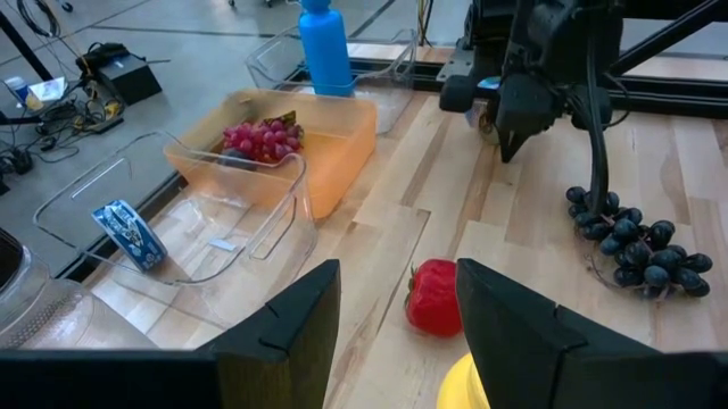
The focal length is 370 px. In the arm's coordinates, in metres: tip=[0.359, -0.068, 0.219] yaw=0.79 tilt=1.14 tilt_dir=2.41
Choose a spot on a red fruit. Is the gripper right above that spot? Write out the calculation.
Red fruit: at (433, 298)
Going straight down, the gripper lands: below the image
Gap right in the image ≈ 0.025 m
Gap up in the image ≈ 0.100 m
Image right, in the arm's axes = (cos(yaw), sin(yaw)) = (cos(0.79), sin(0.79)) = (0.704, 0.710)
Image up, in the arm's axes = (-sin(yaw), cos(yaw)) = (-0.710, 0.704)
Move = gap right · image right + gap up · image up = 0.025 · (0.704, 0.710) + 0.100 · (-0.710, 0.704) = (-0.053, 0.088) m
Goal = tip + move = (0.359, -0.068) + (-0.053, 0.088) = (0.306, 0.020) m
Length of the move = √((-0.053)² + 0.088²) = 0.103 m
Lined up (within 0.02 m)? 0.103 ≥ 0.02, so no
